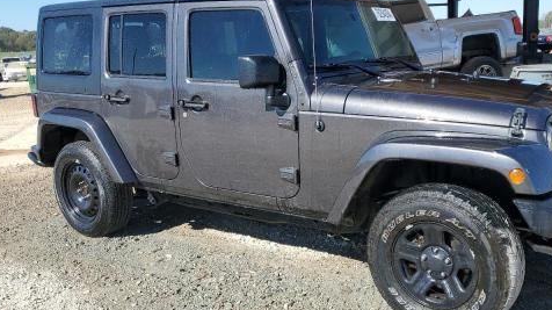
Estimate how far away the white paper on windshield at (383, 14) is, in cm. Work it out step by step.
Edges: (371, 8), (395, 21)
Physical size ≈ 21.5 cm
Apparent size = sqrt((395 - 371)^2 + (21 - 8)^2) = 27 px
Focal length ≈ 570 px
Distance = focal length * physical size / apparent size = 570 * 21.5 / 27 = 453.9 cm
